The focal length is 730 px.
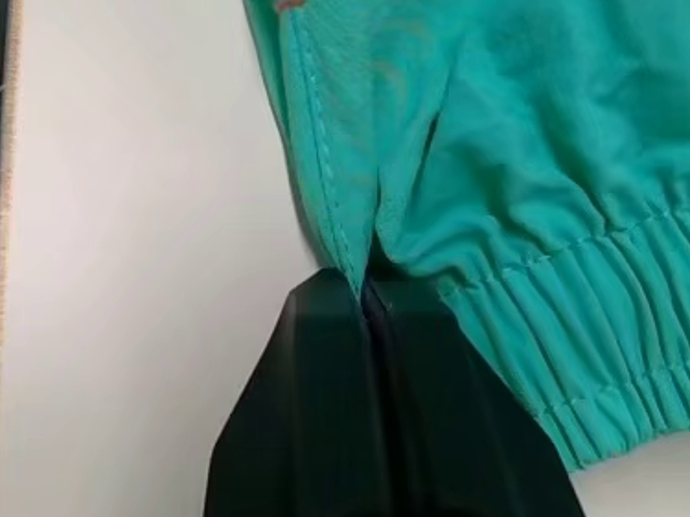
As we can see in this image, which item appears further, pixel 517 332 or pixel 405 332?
pixel 517 332

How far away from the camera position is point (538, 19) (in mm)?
109

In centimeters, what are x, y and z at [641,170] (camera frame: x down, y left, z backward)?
(-1.3, -4.2, -10.6)

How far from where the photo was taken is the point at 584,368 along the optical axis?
0.099 meters

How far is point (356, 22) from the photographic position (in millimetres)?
104

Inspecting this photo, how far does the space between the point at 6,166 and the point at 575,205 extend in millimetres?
82

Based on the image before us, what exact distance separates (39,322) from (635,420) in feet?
0.265

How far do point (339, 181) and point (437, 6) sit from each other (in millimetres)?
32

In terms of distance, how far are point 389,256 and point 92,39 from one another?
52 mm

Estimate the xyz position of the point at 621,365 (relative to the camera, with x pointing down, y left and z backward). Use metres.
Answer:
(0.014, -0.036, -0.098)

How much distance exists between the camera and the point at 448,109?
10.6cm

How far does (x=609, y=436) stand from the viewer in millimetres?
96

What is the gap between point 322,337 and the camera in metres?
0.075

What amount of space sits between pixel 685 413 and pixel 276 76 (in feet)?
0.232

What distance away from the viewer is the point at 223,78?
0.335ft

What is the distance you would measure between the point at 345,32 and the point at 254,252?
35 millimetres

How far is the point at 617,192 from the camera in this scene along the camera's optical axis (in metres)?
0.104

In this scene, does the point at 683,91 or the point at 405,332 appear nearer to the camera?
the point at 405,332

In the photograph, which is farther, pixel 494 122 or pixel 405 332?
pixel 494 122

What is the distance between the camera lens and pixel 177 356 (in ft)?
0.307

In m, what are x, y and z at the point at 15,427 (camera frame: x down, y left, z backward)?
(0.023, 0.044, -0.094)
